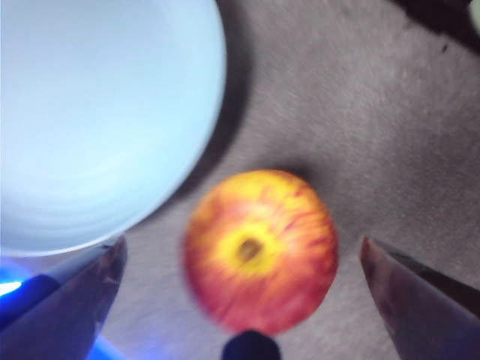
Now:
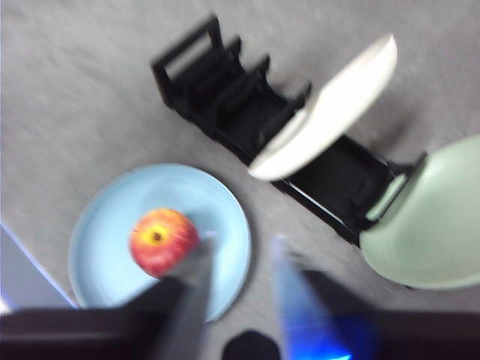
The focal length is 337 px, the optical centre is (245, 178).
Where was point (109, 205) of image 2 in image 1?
out of view
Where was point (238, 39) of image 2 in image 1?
out of view
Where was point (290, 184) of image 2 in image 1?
out of view
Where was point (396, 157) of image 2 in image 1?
out of view
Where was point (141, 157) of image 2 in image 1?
out of view
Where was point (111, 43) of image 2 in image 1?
out of view
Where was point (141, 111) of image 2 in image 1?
out of view
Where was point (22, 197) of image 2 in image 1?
out of view
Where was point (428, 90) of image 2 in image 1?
out of view
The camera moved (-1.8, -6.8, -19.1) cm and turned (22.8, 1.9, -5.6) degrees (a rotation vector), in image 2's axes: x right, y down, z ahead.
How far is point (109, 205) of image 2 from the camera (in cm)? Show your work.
In image 1: out of view, so can't triangulate
Estimated depth ≈ 41.3 cm
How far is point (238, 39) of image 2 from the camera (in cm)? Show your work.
In image 1: out of view, so can't triangulate
Estimated depth ≈ 47.1 cm
